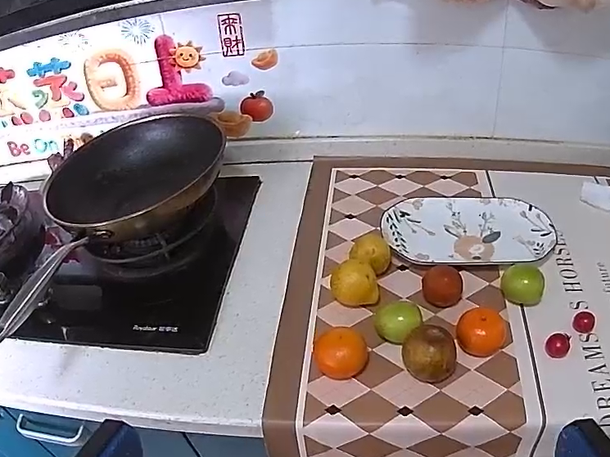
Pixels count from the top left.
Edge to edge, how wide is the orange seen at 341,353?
64mm
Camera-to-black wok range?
819mm
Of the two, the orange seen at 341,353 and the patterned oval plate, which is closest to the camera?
The orange
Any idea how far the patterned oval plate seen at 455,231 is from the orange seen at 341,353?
311mm
